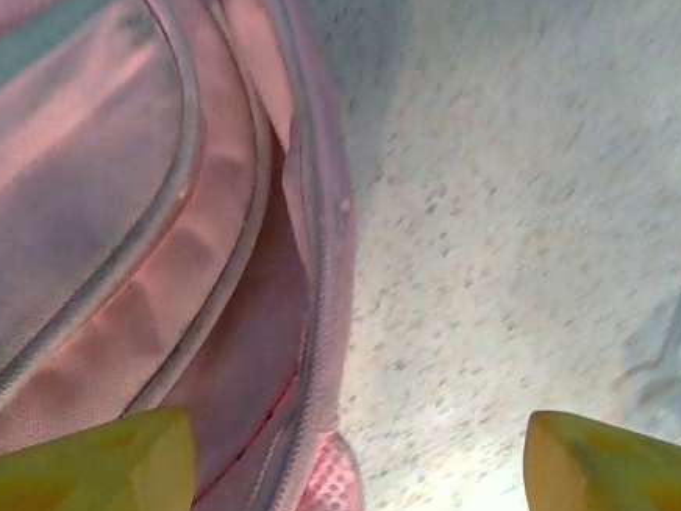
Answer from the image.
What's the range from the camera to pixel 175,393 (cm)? Looks like 15.5cm.
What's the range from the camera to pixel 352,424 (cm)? The depth is 23.5cm.
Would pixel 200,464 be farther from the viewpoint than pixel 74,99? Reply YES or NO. YES
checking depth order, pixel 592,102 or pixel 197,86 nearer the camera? Pixel 197,86 is closer.
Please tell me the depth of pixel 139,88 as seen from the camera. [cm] The camera is 13.9cm from pixel 139,88.
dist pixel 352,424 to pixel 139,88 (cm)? roughly 14.9cm
